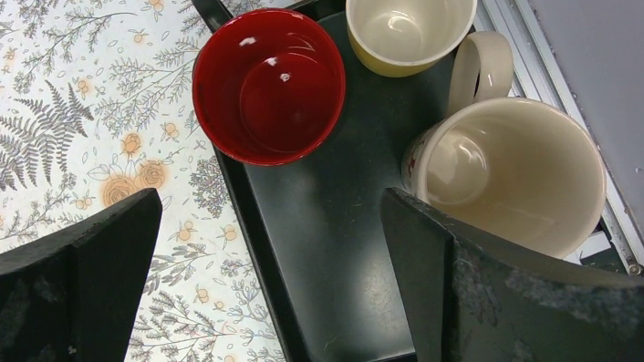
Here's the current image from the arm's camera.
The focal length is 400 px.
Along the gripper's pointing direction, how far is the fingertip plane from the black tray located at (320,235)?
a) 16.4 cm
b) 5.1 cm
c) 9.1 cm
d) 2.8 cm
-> c) 9.1 cm
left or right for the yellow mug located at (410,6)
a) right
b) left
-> a) right
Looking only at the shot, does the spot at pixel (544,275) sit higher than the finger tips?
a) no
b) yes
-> a) no
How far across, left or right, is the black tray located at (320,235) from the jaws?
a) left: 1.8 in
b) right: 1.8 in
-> b) right: 1.8 in
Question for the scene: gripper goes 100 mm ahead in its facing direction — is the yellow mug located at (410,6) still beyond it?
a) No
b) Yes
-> b) Yes
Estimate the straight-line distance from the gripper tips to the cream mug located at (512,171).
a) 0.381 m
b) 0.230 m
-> b) 0.230 m
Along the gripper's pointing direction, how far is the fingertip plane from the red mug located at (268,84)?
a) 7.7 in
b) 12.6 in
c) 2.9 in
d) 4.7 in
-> a) 7.7 in
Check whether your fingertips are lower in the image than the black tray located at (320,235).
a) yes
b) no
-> b) no
